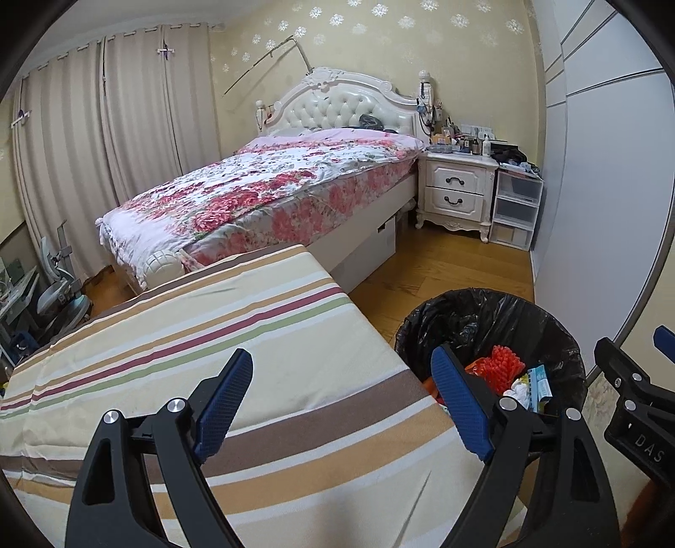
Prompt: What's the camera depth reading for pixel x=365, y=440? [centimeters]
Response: around 15.2 cm

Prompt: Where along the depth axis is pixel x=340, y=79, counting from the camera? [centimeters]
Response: around 172.8 cm

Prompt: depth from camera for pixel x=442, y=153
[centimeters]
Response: around 148.0 cm

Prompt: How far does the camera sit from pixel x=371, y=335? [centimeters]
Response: around 22.7 cm

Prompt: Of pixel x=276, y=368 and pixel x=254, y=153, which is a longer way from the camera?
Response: pixel x=254, y=153

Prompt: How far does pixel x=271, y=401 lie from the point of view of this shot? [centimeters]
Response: around 18.2 cm

